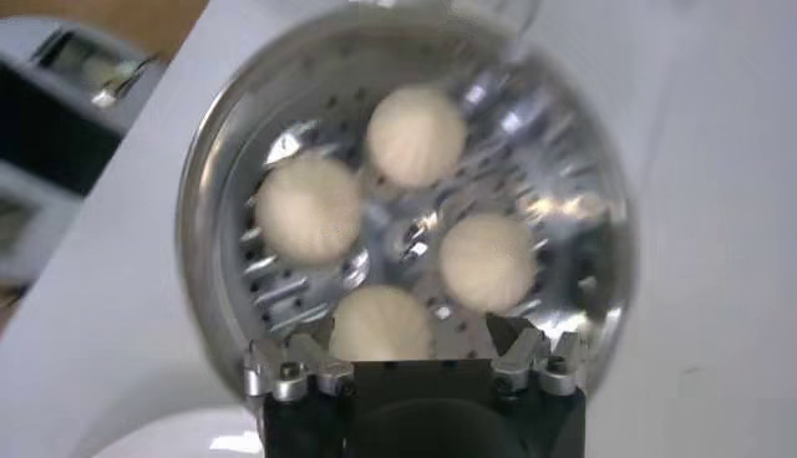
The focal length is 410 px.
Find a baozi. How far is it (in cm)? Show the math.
Pixel: (417, 135)
Edges: (416, 85), (416, 187)
Size in pixels = 187 - 85 = 102 px
Physical size ~ 7.7 cm
Depth = focal length * physical size / size in pixels = 410 * 7.7 / 102 = 31.0 cm
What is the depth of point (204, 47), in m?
0.462
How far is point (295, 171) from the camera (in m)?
0.273
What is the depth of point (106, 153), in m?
0.875
